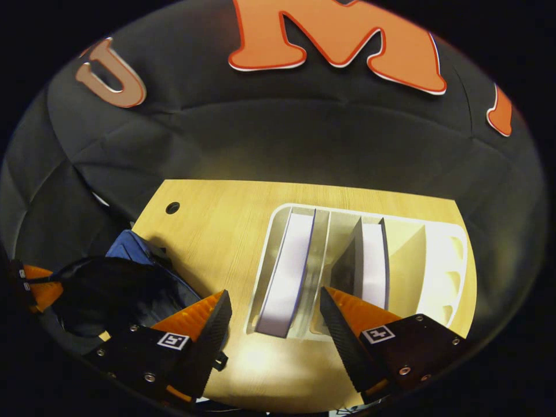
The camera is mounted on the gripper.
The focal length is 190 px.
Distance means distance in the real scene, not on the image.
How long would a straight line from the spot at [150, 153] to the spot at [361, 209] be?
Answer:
roughly 65.6 cm
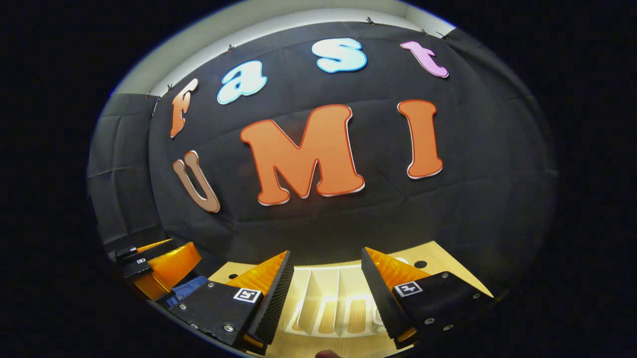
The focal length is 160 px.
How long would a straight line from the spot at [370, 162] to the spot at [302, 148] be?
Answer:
roughly 20.4 cm
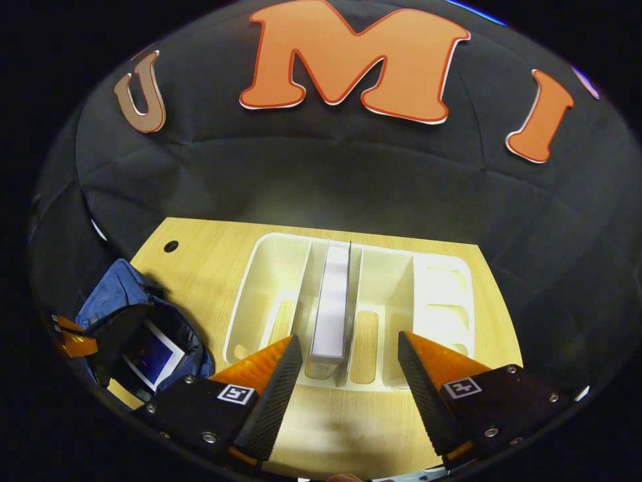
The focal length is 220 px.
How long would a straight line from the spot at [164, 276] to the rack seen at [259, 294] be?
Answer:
roughly 34.0 cm
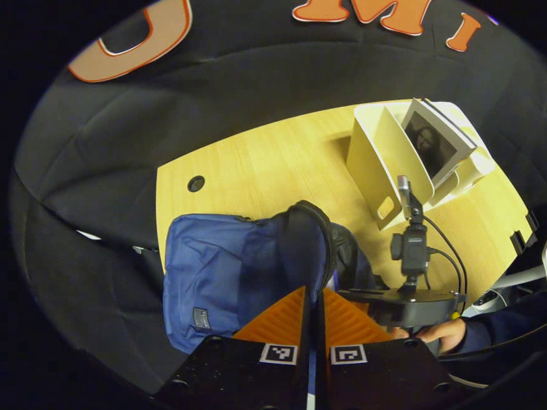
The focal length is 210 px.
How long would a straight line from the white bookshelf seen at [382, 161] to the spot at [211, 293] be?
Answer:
roughly 40.4 cm
